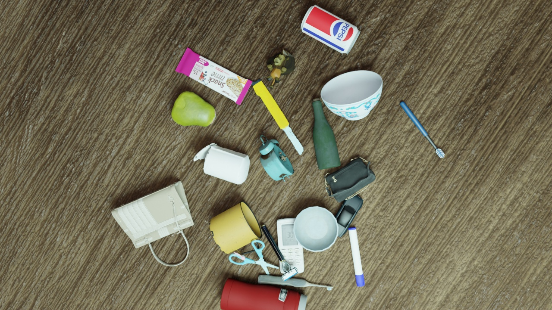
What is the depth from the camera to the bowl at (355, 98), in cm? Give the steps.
Edges: (320, 93), (381, 93)
True span across the line of sight ≈ 14.6 cm
Apparent span = 381 - 320 = 61 px
Focal length ≈ 400 px
Depth = focal length * true span / apparent span = 400 * 14.6 / 61 = 95.7 cm
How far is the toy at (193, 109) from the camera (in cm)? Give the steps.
Edges: (171, 112), (215, 112)
True span across the line of sight ≈ 11.3 cm
Apparent span = 215 - 171 = 44 px
Depth = focal length * true span / apparent span = 400 * 11.3 / 44 = 102.7 cm
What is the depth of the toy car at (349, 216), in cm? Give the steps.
Edges: (361, 198), (338, 236)
True span across the line of sight ≈ 11.0 cm
Apparent span = sqrt((361 - 338)^2 + (236 - 198)^2) = 44 px
Depth = focal length * true span / apparent span = 400 * 11.0 / 44 = 100.0 cm
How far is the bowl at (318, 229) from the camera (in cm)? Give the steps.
Edges: (315, 206), (315, 252)
True span across the line of sight ≈ 11.0 cm
Apparent span = 252 - 206 = 46 px
Depth = focal length * true span / apparent span = 400 * 11.0 / 46 = 95.7 cm
